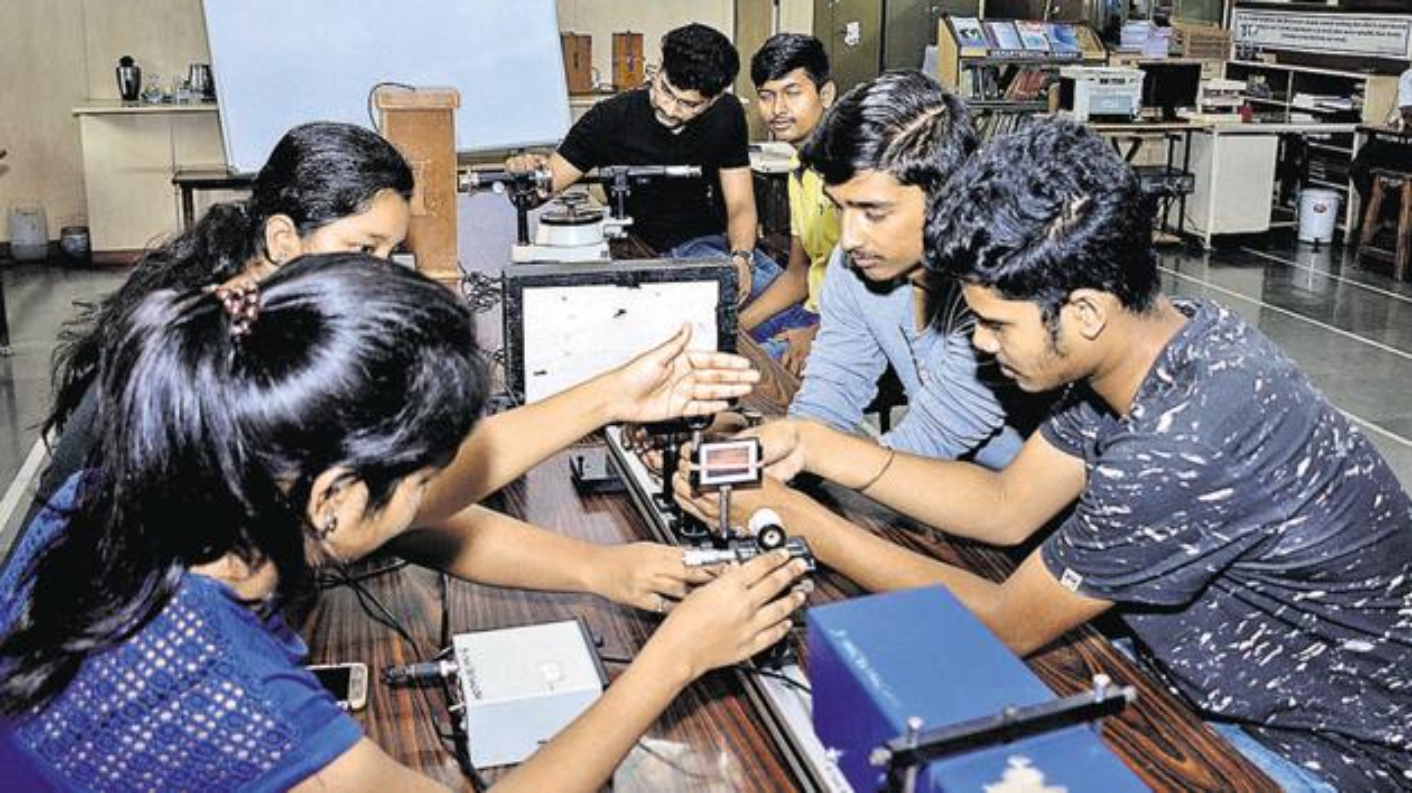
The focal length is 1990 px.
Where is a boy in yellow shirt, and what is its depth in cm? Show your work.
Pixel: (807, 204)
Edge pixels: (794, 370), (799, 34)
Apparent span = √((799 - 794)² + (370 - 34)²) = 336 px
Actual span ≈ 76.4 cm
Distance = focal length · actual span / apparent span = 1990 · 76.4 / 336 = 452.5 cm
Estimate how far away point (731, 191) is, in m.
5.016
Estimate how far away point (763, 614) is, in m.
2.447
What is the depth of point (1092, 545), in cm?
253.6
